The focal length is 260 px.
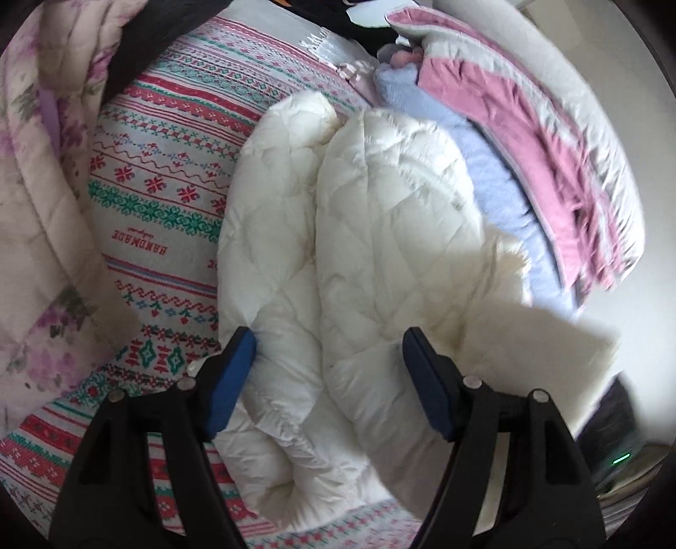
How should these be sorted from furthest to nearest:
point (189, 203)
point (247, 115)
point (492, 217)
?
point (492, 217), point (247, 115), point (189, 203)

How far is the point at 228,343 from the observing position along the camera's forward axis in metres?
0.10

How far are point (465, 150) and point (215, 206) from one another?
0.47 meters

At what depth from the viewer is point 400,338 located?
122mm

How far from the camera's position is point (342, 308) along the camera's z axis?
5.08 inches

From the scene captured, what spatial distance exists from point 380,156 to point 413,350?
14.5 centimetres

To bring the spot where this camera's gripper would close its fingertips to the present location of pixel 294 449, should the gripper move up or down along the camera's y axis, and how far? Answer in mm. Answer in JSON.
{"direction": "down", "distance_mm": 48}

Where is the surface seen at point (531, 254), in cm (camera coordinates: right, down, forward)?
(49.6, -3.9, 49.2)

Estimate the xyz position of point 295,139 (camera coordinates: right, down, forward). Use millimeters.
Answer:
(-29, -113, 202)

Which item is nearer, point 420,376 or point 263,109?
point 420,376

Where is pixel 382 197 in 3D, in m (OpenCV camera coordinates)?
(0.036, -0.048, 0.163)

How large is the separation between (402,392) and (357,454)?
1.55 inches

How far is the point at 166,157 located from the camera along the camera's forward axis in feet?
0.56

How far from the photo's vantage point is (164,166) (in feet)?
0.55

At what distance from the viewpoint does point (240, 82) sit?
0.25m

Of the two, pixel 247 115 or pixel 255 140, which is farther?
pixel 247 115

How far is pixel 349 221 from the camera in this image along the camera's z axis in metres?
0.15

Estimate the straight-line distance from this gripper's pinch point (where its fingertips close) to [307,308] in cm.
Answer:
1.9

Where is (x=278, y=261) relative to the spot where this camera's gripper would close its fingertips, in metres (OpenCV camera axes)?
(-0.028, -0.040, 0.012)

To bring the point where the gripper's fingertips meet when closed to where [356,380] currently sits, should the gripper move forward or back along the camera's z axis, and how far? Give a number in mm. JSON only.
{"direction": "back", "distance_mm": 22}

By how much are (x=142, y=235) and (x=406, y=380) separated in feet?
0.60

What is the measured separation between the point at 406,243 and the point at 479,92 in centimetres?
40.4

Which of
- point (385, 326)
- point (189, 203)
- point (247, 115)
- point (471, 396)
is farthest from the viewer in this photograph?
point (247, 115)

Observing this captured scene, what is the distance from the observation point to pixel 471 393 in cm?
6.8

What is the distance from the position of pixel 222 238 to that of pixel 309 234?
0.05 m

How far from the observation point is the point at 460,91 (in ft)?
1.09

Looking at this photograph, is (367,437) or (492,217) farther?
(492,217)
